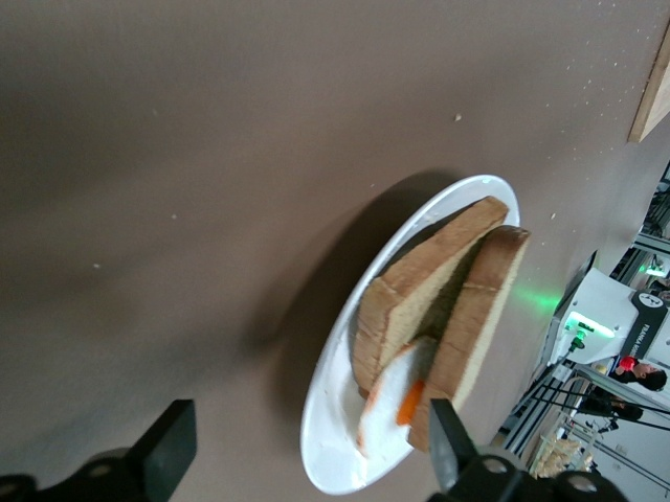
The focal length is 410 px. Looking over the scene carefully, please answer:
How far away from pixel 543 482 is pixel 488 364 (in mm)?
427

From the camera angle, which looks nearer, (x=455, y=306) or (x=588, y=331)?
(x=455, y=306)

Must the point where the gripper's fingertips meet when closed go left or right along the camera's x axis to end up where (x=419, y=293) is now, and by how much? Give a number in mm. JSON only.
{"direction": "right", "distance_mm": 47}

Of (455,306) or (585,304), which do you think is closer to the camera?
(455,306)

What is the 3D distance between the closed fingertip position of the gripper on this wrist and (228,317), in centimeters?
5.1

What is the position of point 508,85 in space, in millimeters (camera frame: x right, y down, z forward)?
(114, -114, 270)

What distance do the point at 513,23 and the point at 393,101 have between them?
119mm

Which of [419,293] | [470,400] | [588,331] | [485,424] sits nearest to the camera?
[419,293]

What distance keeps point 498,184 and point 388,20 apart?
4.19 inches

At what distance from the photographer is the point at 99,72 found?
106mm

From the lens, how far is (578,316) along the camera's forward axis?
70.2cm

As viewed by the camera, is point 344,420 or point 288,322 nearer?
point 288,322

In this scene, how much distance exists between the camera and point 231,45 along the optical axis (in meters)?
0.128

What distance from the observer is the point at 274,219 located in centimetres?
16.7

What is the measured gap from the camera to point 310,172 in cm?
17.2

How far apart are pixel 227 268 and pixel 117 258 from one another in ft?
0.137

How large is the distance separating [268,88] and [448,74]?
0.119 meters

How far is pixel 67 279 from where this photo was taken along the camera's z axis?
118mm

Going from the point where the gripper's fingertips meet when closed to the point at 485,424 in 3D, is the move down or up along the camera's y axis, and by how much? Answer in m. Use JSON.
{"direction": "down", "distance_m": 0.202}

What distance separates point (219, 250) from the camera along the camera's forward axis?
0.502 feet

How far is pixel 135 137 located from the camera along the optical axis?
0.386 ft

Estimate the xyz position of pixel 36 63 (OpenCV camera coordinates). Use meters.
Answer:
(-0.072, -0.046, 0.096)

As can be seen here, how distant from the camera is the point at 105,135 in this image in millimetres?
112

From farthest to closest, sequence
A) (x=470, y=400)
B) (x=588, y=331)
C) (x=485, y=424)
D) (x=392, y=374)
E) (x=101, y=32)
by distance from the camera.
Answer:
(x=588, y=331), (x=485, y=424), (x=470, y=400), (x=392, y=374), (x=101, y=32)

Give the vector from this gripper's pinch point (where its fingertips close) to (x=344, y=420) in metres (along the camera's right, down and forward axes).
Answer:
(0.014, 0.030, 0.061)

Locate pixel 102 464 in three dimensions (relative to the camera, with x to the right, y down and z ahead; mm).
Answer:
(-62, 55, 105)

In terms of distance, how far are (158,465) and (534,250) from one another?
1.466ft
